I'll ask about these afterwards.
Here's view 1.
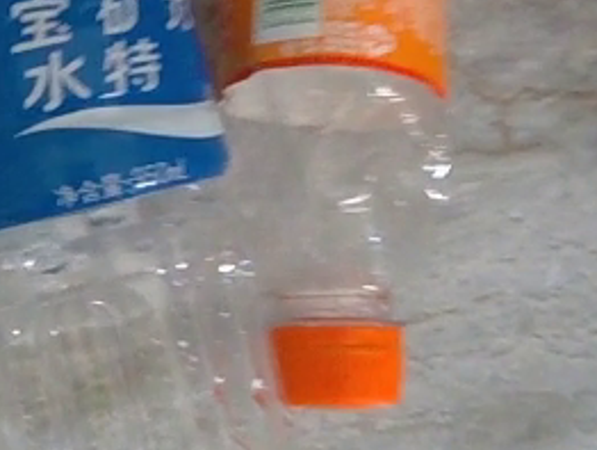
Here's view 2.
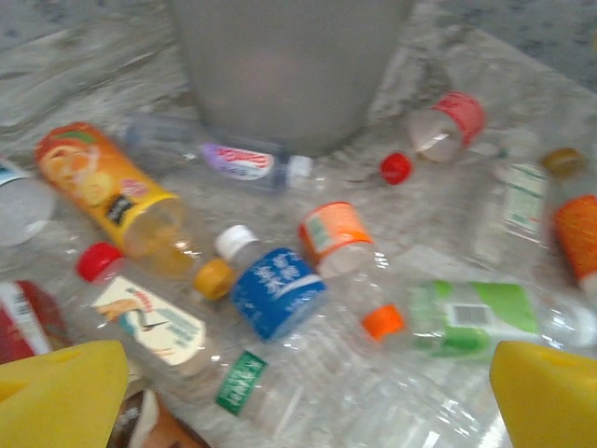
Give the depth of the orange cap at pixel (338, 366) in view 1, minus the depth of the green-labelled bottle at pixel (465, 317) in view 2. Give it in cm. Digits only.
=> -7.4
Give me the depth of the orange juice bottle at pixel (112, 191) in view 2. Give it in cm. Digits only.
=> 28.9
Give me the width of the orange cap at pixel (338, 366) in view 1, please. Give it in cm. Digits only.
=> 1.8
